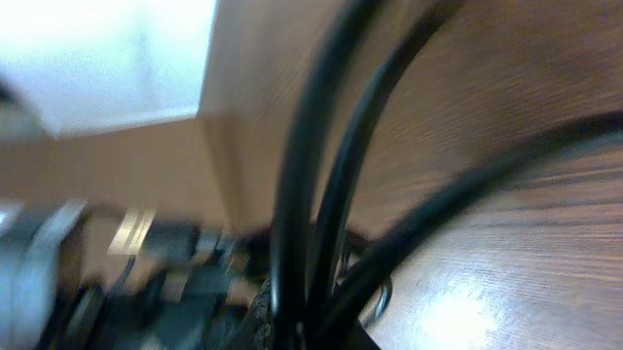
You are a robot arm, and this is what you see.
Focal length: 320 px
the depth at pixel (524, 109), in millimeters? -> Somewhere near 146mm.
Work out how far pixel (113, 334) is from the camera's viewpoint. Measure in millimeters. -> Maybe 163mm.
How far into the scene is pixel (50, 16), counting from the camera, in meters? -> It's roughly 0.464m from the lens.
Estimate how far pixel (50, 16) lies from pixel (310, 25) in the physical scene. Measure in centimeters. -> Around 43.5cm, point to point.
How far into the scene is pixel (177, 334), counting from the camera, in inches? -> The depth is 6.7in.
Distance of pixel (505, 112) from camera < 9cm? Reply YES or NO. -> NO.
